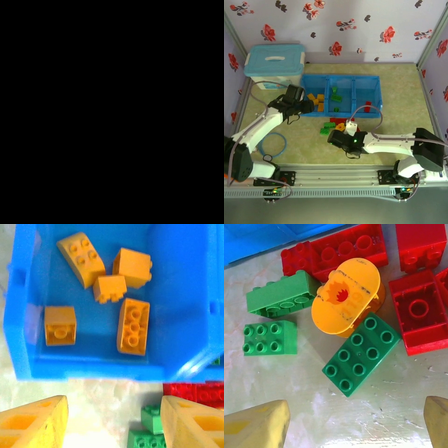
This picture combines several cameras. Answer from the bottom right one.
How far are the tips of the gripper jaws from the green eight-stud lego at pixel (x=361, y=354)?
53 millimeters, roughly.
